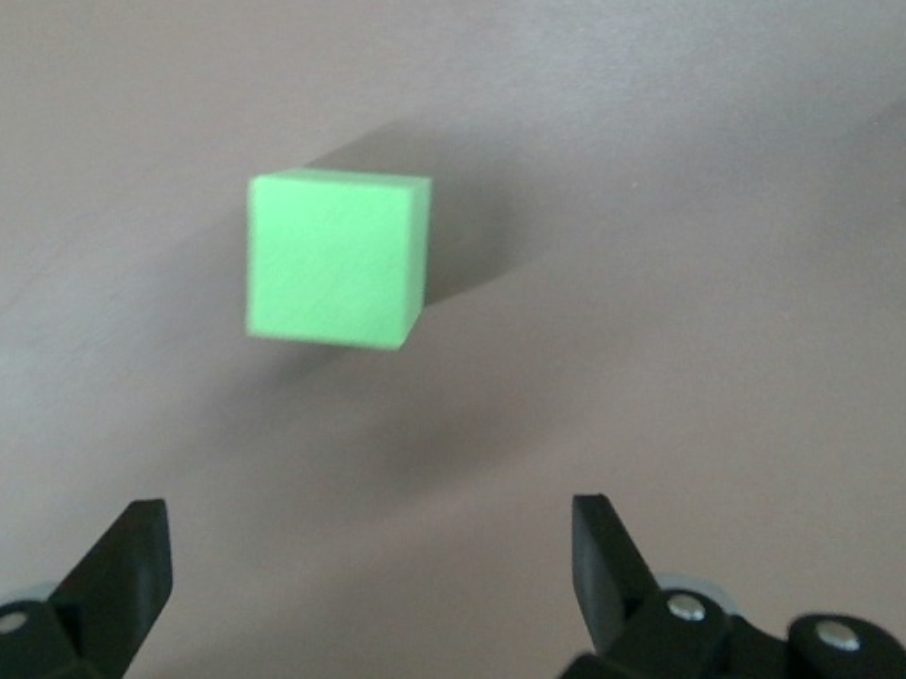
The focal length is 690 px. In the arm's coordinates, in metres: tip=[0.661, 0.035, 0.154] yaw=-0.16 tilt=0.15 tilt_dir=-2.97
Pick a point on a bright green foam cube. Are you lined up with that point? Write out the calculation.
Bright green foam cube: pixel (338, 258)
Where the gripper would land: (438, 330)
Gap right in the picture ≈ -0.031 m
Gap up in the picture ≈ 0.043 m
Picture right, in the arm's axes = (cos(yaw), sin(yaw)) = (cos(-0.16), sin(-0.16)) = (0.987, -0.159)
Picture up, in the arm's axes = (-sin(yaw), cos(yaw)) = (0.159, 0.987)
Move = gap right × picture right + gap up × picture up = -0.031 × (0.987, -0.159) + 0.043 × (0.159, 0.987) = (-0.024, 0.047) m
Goal = tip + move = (0.661, 0.035) + (-0.024, 0.047) = (0.637, 0.082) m
Distance to move = √((-0.024)² + 0.047²) = 0.053 m
Lined up (within 0.02 m)? 0.053 ≥ 0.02, so no
